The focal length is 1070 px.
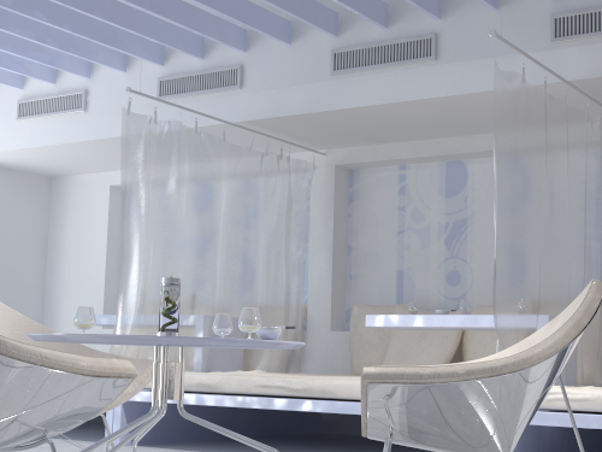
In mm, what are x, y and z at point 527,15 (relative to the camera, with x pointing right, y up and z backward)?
(1242, 1153, -5833)

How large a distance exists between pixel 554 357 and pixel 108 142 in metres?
5.27

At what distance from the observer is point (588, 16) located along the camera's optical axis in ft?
18.8

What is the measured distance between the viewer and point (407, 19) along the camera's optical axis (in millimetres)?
6260

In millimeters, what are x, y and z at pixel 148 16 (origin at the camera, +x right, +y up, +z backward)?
(-949, 1305, -6675)

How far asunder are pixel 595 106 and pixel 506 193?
169cm

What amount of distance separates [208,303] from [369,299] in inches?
59.5

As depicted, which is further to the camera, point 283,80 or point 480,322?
point 283,80

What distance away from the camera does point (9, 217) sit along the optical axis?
29.0ft

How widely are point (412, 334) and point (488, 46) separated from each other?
1982 mm

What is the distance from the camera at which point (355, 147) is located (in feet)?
24.8

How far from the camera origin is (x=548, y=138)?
209 inches

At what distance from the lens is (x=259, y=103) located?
681 cm

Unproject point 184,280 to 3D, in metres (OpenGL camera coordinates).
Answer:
(-0.69, -0.32, -6.36)

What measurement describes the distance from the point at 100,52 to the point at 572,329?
16.4 feet

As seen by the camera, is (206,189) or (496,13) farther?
(206,189)

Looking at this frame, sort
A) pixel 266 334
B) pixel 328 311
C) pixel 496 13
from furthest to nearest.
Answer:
pixel 328 311 > pixel 496 13 > pixel 266 334

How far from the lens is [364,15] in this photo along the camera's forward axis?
6.11m

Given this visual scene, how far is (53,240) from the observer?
9.15 meters

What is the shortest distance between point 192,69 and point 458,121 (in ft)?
5.99

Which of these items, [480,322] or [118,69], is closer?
[480,322]

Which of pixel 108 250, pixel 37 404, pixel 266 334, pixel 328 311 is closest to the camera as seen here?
pixel 37 404

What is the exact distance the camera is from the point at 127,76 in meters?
7.49
